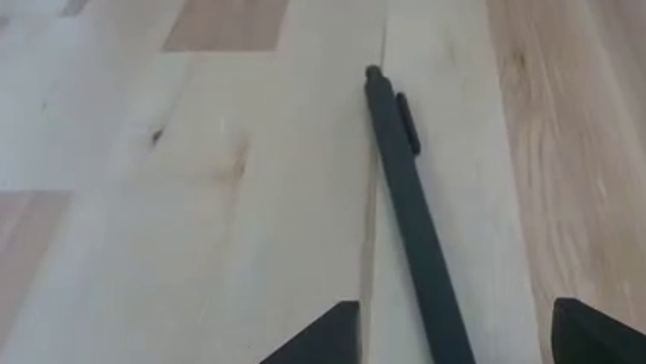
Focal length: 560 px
point (132, 199) depth (from camera): 186 millimetres
shallower of point (540, 269) and point (122, 217): point (540, 269)
point (17, 238) observed depth: 180 millimetres
farther target (point (246, 154), point (515, 291)): point (246, 154)
distance point (122, 217) to point (540, 269): 127 millimetres
point (358, 262) camera distance: 158 millimetres
